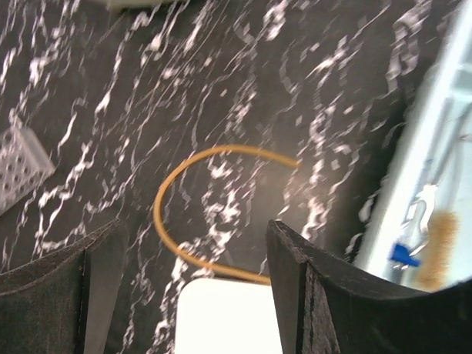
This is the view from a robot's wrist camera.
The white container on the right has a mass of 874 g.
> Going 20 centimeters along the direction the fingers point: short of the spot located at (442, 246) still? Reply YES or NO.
NO
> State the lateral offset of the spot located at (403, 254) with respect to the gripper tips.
right by 21.6 centimeters
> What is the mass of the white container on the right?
The white container on the right has a mass of 874 g.
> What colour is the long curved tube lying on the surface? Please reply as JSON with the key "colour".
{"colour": "tan"}
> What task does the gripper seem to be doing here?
Probably reaching to pick up the tubing.
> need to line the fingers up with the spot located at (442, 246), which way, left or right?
right
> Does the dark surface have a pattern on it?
Yes, it does.
